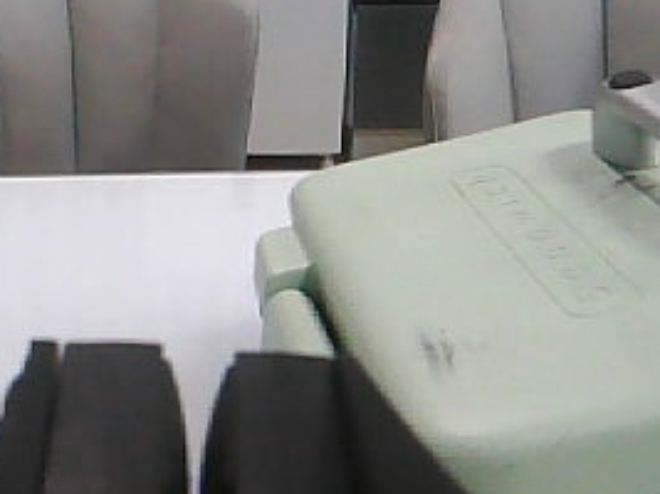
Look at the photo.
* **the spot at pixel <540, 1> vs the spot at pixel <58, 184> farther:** The spot at pixel <540, 1>
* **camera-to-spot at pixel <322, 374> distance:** 11.1cm
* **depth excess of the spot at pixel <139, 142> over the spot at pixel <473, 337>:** 133.5cm
